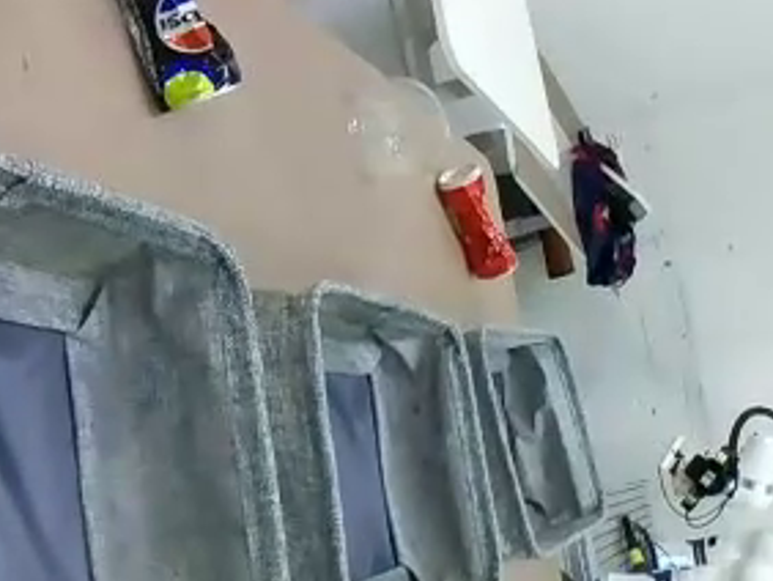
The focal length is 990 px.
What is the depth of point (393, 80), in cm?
98.1
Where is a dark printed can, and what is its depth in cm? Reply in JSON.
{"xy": [187, 58], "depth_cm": 54.3}
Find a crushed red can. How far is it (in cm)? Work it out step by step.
Position in the image: (492, 258)
Edge pixels: (455, 167), (495, 275)
Span in the image = sqrt((495 - 455)^2 + (275 - 167)^2) = 115 px
Real span: about 13.1 cm
Depth = focal length * real span / span in the image = 990 * 13.1 / 115 = 112.8 cm
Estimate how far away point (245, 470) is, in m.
0.46
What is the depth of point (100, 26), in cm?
52.1
